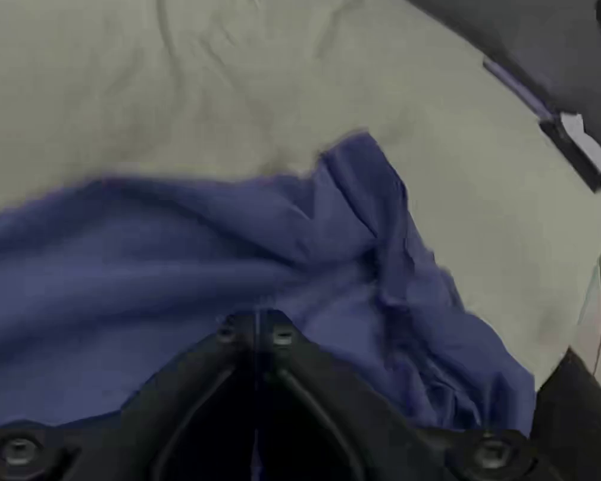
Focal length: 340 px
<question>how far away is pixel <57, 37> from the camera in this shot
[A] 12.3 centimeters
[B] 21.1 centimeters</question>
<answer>B</answer>
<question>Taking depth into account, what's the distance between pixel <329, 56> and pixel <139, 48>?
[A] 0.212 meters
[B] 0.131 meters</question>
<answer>A</answer>
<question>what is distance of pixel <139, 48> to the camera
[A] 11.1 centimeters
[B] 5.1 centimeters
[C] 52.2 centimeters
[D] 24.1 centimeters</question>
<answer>D</answer>
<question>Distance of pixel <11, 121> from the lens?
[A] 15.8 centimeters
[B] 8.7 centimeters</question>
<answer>A</answer>
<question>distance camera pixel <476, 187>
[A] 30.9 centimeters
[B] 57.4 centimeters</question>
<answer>A</answer>
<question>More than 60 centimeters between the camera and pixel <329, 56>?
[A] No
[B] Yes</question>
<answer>A</answer>
